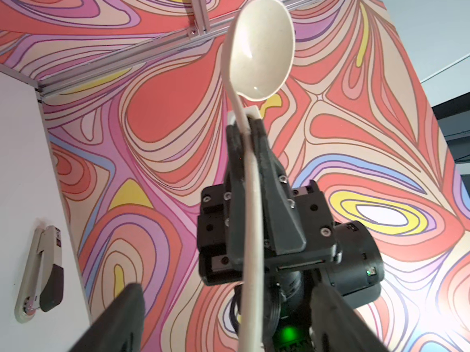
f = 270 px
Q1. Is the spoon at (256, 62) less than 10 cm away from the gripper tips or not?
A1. no

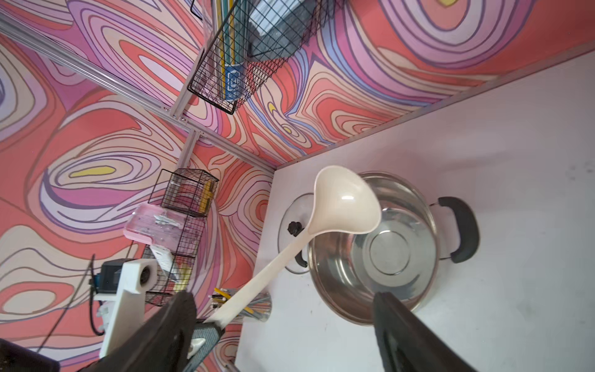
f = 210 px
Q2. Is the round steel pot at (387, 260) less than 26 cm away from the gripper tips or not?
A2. no

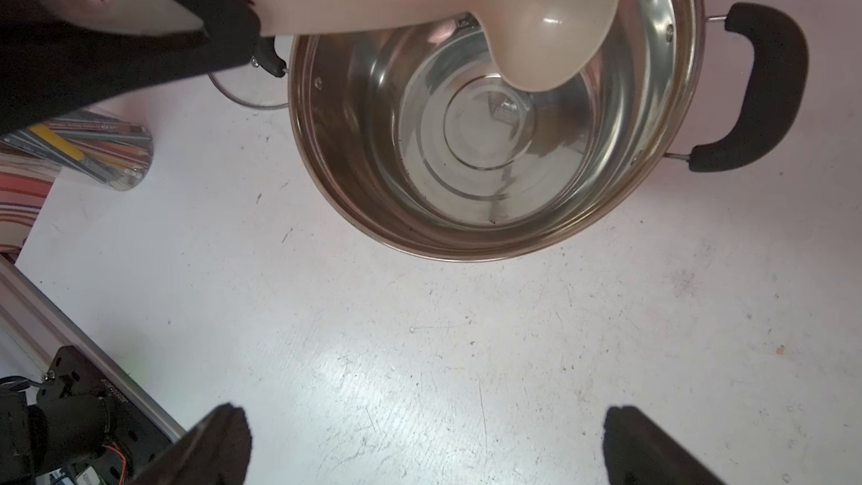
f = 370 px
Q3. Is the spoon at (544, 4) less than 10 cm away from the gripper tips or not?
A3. no

